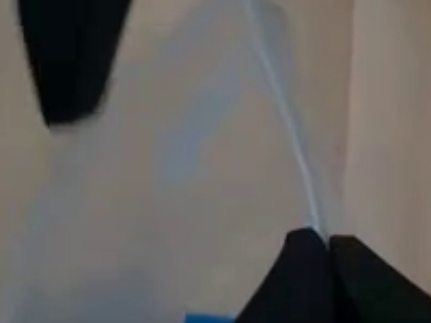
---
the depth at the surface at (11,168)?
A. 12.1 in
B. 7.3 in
A

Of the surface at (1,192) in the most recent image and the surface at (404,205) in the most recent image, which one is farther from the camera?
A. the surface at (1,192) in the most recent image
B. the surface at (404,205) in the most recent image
B

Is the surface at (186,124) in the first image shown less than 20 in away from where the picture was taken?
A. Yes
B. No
A

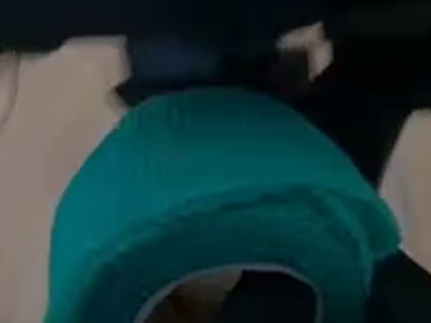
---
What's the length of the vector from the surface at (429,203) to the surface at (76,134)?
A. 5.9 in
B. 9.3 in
B

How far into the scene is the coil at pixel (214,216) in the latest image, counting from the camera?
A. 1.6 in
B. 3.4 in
B

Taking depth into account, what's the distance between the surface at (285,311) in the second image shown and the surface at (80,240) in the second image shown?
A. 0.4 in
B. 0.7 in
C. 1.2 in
C

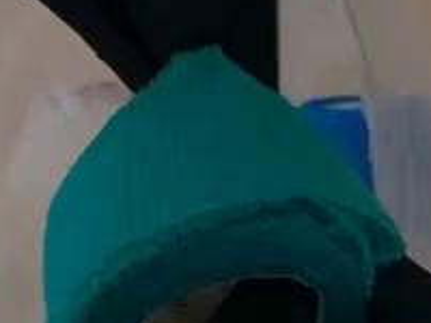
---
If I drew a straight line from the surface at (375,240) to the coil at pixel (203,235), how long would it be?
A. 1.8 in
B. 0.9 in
B

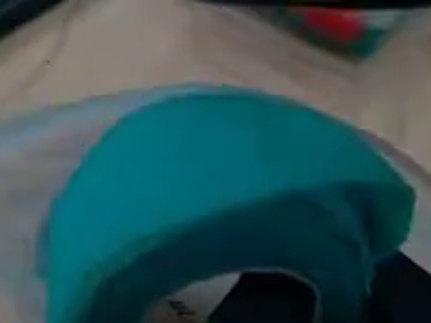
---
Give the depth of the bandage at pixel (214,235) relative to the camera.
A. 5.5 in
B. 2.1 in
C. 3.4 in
C

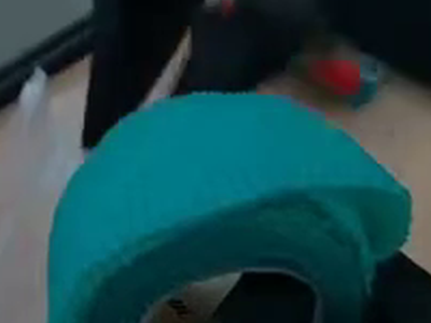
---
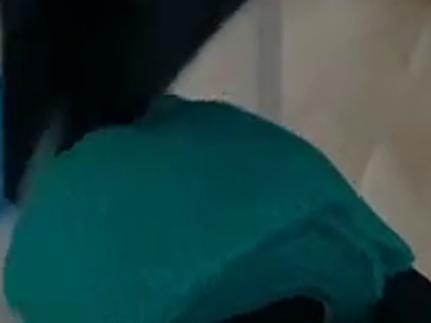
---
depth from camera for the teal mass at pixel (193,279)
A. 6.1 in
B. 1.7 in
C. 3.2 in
C

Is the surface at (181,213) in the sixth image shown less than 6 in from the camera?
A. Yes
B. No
A

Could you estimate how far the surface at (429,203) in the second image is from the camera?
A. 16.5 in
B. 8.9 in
A

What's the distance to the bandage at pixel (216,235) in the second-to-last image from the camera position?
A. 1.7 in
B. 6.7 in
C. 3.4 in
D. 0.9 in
C

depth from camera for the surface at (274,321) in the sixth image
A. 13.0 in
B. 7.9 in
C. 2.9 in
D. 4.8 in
C

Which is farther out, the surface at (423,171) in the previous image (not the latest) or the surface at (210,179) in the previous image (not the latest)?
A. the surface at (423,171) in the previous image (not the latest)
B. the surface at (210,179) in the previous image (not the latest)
A

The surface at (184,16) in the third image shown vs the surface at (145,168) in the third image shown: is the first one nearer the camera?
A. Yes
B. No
B

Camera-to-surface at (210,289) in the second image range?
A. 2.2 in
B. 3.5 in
B

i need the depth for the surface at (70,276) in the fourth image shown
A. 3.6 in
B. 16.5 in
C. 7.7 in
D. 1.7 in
A

